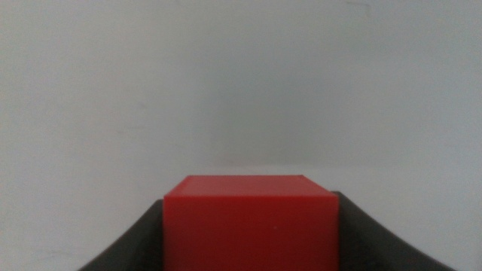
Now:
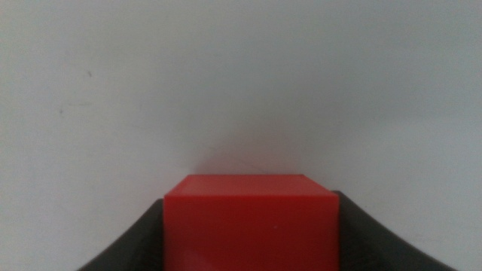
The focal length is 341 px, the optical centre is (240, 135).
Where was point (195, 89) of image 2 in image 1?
[216, 120]
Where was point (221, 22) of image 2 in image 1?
[236, 71]
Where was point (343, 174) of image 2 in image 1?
[329, 188]
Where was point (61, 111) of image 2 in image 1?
[113, 136]
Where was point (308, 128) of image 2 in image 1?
[302, 152]
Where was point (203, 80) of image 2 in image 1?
[222, 114]
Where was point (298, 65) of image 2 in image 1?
[294, 104]
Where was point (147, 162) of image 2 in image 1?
[178, 177]
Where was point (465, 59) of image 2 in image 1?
[422, 102]
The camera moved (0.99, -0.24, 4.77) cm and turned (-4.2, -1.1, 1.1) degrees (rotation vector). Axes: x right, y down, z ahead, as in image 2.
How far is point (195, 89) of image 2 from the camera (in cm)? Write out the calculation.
Match in image 1: (216, 120)
Lens distortion: small
With the camera's turn undone = (216, 120) rotated by (4.2, 1.1, -1.1) degrees = (222, 95)
Disparity in x = 222 - 195 = 27 px
Pixels from centre = 222 - 240 = -18 px
Depth = (focal length * move right - pixels from centre * move ahead) / disparity = (341 * 0.99 - (-18) * 4.77) / 27 = (337.59 - (-85.86)) / 27 = 423.45 / 27 = 15.7 cm
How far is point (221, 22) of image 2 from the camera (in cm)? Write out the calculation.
Match in image 1: (236, 71)
Lens distortion: small
With the camera's turn undone = (236, 71) rotated by (4.2, 1.1, -1.1) degrees = (241, 45)
Disparity in y = 45 - 22 = 23 px
Pixels from centre = 45 - 135 = -90 px
Depth = (focal length * move down - pixels from centre * move ahead) / disparity = (341 * (-0.24) - (-90) * 4.77) / 23 = (-81.84 - (-429.3)) / 23 = 347.46 / 23 = 15.1 cm
